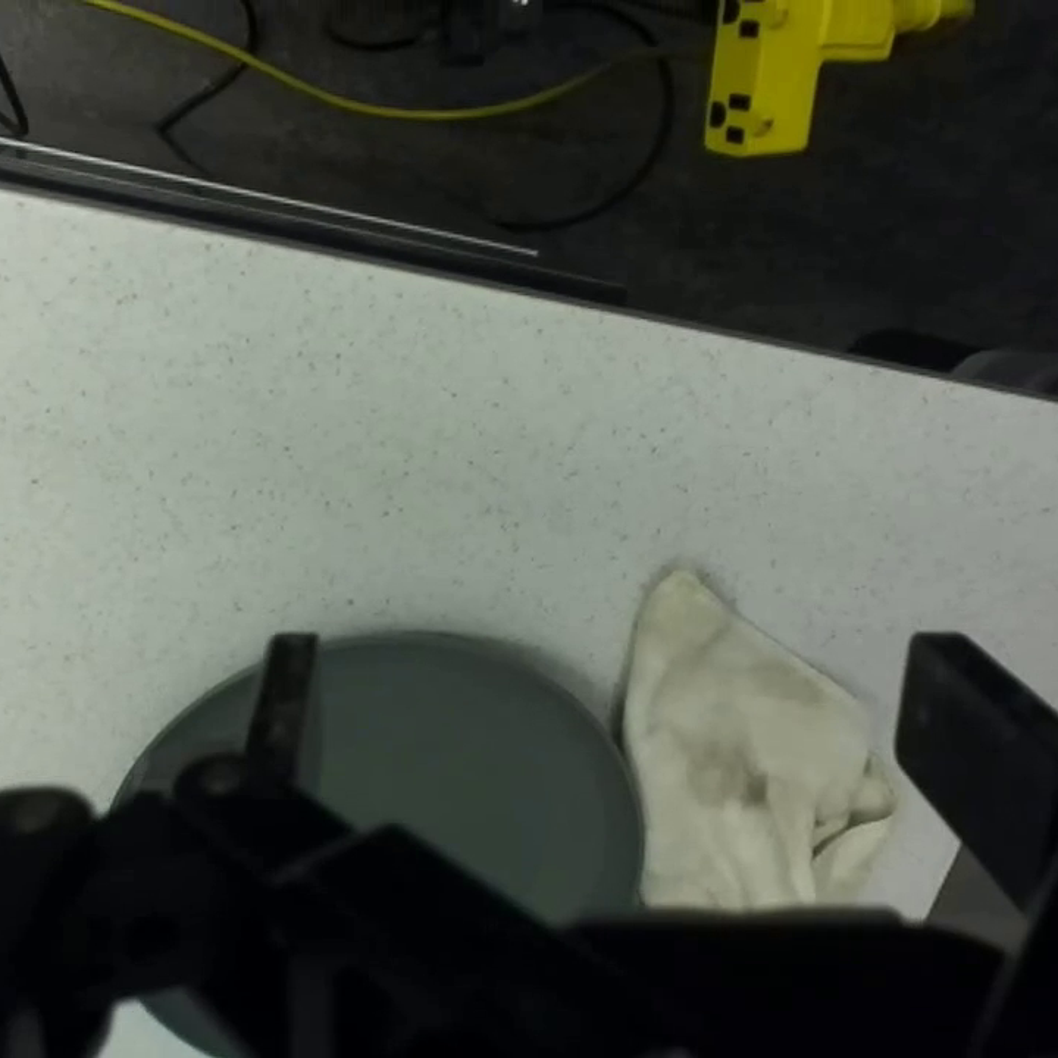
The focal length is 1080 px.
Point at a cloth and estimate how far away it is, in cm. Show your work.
Location: (767, 795)
Edges: (626, 746), (865, 728)
Apparent span = √((865 − 626)² + (746 − 728)²) = 240 px
True span ≈ 11.3 cm
Distance = focal length × true span ÷ apparent span = 1080 × 11.3 ÷ 240 = 50.9 cm
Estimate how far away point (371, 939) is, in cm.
8.6
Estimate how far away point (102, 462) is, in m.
0.44
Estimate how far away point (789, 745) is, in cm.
51.2
